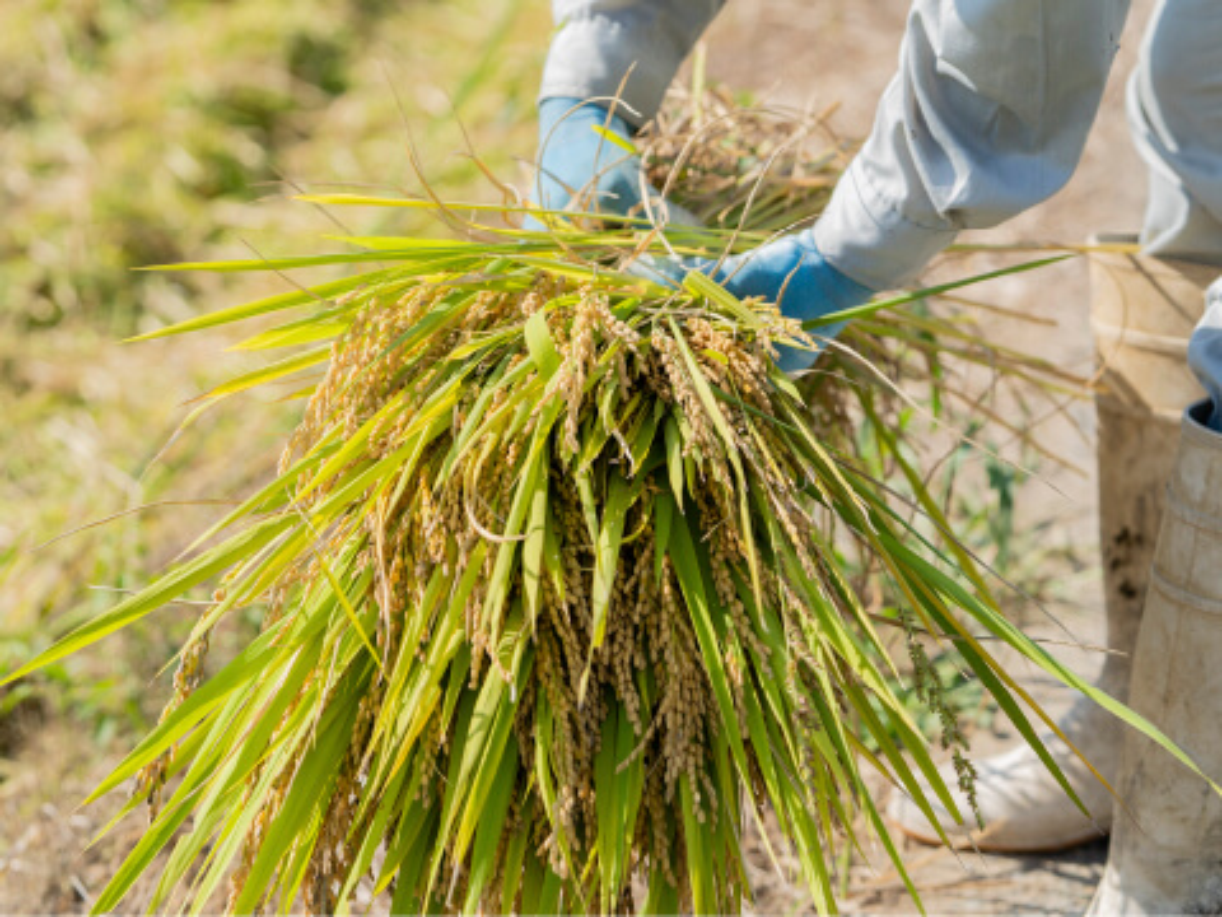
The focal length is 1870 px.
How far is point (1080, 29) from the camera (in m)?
0.969
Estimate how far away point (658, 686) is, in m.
0.974
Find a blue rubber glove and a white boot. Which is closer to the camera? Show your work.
Blue rubber glove: pixel (780, 284), depth ≈ 106.6 cm
White boot: pixel (1129, 538), depth ≈ 122.8 cm
Depths: 106.6 < 122.8
Closer to the camera: blue rubber glove
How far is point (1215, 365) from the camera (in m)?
1.056
